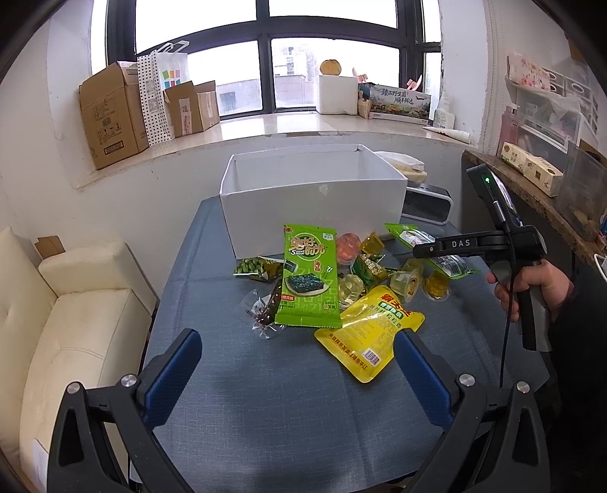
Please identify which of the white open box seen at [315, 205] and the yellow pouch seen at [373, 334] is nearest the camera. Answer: The yellow pouch
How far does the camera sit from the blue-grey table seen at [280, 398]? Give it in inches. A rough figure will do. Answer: 8 in
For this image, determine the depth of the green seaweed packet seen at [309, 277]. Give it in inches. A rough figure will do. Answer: 11 in
